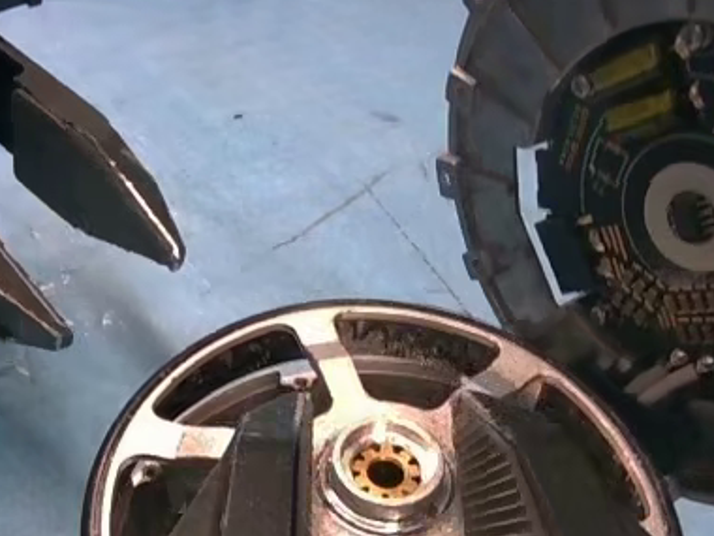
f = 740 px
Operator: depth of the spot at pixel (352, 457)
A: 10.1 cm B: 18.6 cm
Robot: A
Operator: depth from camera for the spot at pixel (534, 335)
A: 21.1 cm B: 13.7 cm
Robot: B
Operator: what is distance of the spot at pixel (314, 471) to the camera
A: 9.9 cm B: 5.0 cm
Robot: A
